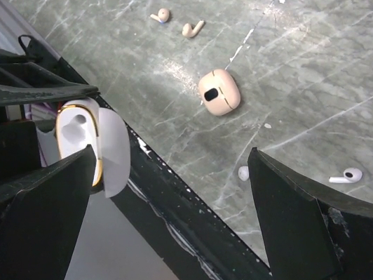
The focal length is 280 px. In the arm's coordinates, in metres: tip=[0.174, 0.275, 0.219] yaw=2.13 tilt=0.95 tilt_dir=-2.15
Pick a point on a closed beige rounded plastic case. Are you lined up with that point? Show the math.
Closed beige rounded plastic case: pixel (219, 92)
Where the gripper would land if lowered vertically: (266, 130)
Error right in the picture ≈ -0.050 m
Error up in the picture ≈ 0.044 m
Picture right, in the arm's axes = (cos(yaw), sin(yaw)) = (cos(2.13), sin(2.13)) = (-0.531, 0.848)
Picture up, in the arm's axes = (-sin(yaw), cos(yaw)) = (-0.848, -0.531)
Move = error right * picture right + error up * picture up = -0.050 * (-0.531, 0.848) + 0.044 * (-0.848, -0.531) = (-0.011, -0.066) m
New position = tip + move = (0.174, 0.275) + (-0.011, -0.066) = (0.163, 0.209) m
Length of the move = sqrt((-0.011)^2 + (-0.066)^2) = 0.067 m
Lined up (within 0.02 m)? 0.067 >= 0.02, so no
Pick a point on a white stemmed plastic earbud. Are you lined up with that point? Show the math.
White stemmed plastic earbud: pixel (345, 177)
Where the gripper would land if lowered vertically: (266, 130)
Error right in the picture ≈ 0.082 m
Error up in the picture ≈ -0.044 m
Picture right, in the arm's axes = (cos(yaw), sin(yaw)) = (cos(2.13), sin(2.13)) = (-0.531, 0.848)
Picture up, in the arm's axes = (-sin(yaw), cos(yaw)) = (-0.848, -0.531)
Move = error right * picture right + error up * picture up = 0.082 * (-0.531, 0.848) + (-0.044) * (-0.848, -0.531) = (-0.006, 0.093) m
New position = tip + move = (0.174, 0.275) + (-0.006, 0.093) = (0.168, 0.368) m
Length of the move = sqrt((-0.006)^2 + 0.093^2) = 0.093 m
Lined up (within 0.02 m)? 0.093 >= 0.02, so no
